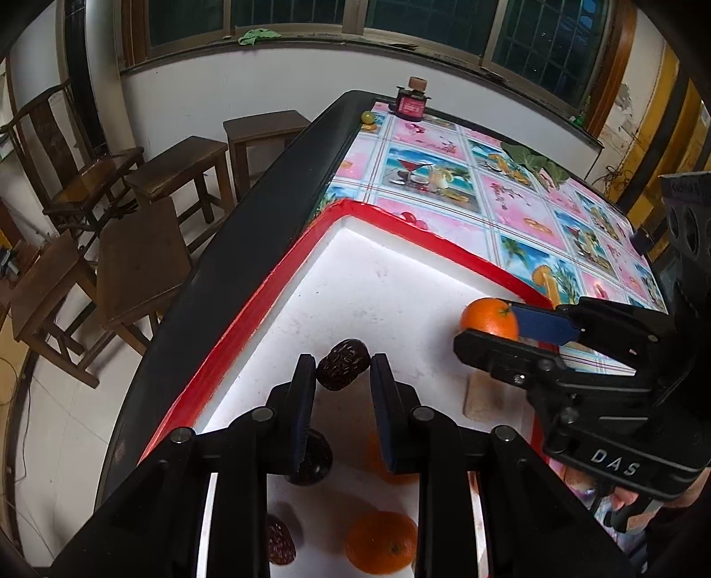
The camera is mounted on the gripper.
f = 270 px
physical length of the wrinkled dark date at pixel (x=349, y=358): 2.6 cm
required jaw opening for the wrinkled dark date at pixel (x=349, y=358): 1.7 cm
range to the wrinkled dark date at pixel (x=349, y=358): 11.8 cm
